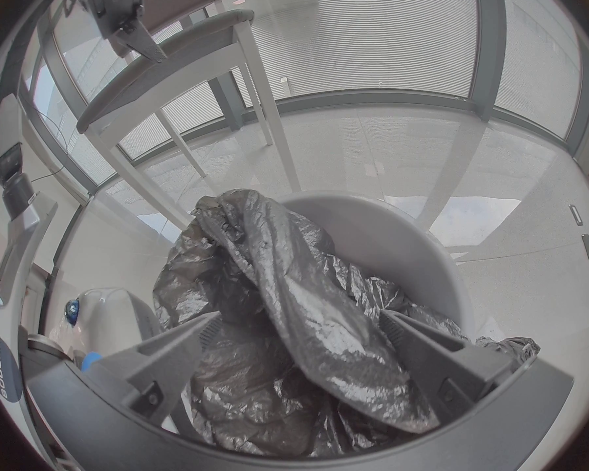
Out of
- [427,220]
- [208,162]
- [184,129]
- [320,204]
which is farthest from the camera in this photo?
[184,129]

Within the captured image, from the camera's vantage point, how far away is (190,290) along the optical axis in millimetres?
118

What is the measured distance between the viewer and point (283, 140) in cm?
33.7

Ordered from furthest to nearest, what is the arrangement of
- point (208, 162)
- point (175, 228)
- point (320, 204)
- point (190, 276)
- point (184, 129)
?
point (184, 129) > point (208, 162) > point (175, 228) > point (320, 204) > point (190, 276)

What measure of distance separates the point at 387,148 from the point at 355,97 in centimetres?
46.1

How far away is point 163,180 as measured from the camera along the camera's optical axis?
2.651 ft

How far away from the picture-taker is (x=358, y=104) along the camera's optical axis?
28.88 inches

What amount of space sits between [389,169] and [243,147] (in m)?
0.634

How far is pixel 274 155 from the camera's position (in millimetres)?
629

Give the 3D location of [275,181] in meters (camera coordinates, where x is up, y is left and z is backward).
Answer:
(0.177, 0.064, -0.542)

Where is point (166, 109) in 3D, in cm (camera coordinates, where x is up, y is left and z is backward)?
(89.6, 93.5, -85.9)

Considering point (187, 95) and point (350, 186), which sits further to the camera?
point (187, 95)

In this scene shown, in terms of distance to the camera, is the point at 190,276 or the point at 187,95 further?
the point at 187,95

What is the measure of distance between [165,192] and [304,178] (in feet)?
2.389

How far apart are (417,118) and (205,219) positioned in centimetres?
95.7

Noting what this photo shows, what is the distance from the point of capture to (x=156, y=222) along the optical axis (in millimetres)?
617

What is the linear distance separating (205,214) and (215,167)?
70.3 centimetres

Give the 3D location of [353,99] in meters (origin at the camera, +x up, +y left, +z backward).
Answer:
(0.716, -0.308, -0.715)

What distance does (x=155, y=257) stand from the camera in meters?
0.509

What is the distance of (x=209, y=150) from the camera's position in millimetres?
814

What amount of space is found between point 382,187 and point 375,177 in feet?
0.150

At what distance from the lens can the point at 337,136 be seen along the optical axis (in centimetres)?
61.0
